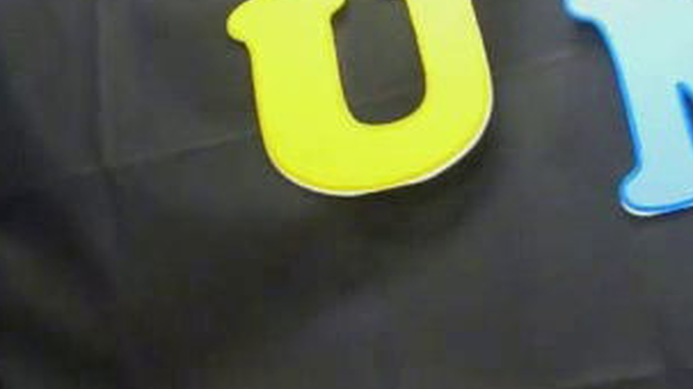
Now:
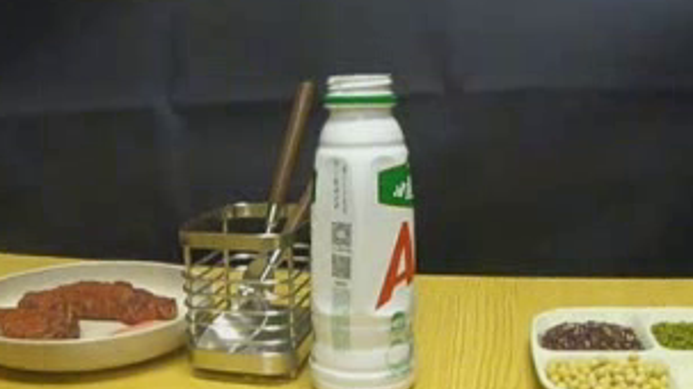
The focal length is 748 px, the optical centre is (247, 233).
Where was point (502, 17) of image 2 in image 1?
out of view
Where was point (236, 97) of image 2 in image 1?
out of view
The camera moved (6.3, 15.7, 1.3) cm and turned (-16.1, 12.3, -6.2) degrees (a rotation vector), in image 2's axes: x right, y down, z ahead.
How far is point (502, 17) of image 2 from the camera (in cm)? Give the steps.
Same point in image 1: out of view, so can't triangulate
Depth by eye ≈ 69.8 cm
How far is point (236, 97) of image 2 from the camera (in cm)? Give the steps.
Same point in image 1: out of view, so can't triangulate
Depth by eye ≈ 78.8 cm
